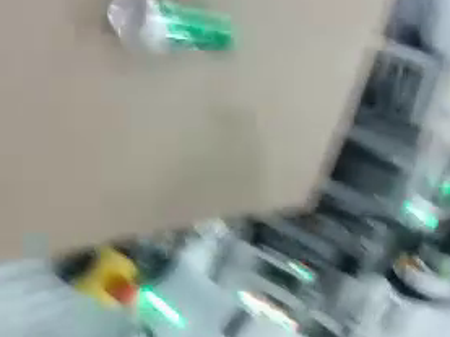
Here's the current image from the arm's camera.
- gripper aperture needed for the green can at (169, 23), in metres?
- 0.048 metres
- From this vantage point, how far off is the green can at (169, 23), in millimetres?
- 480 millimetres
